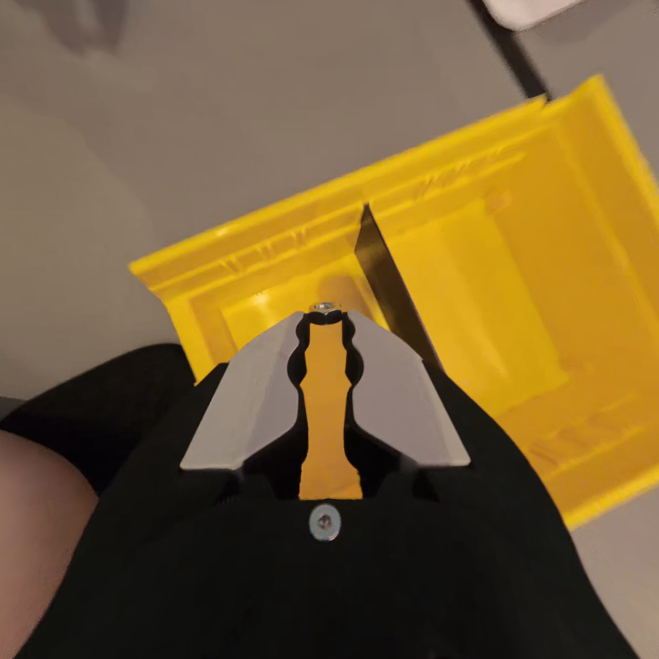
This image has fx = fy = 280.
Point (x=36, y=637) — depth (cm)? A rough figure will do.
4 cm
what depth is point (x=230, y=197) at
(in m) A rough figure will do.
0.25 m
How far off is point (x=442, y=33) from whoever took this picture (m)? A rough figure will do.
0.27 m
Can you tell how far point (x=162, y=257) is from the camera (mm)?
142 mm
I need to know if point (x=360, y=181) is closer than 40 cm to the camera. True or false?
true
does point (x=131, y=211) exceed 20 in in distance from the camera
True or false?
false
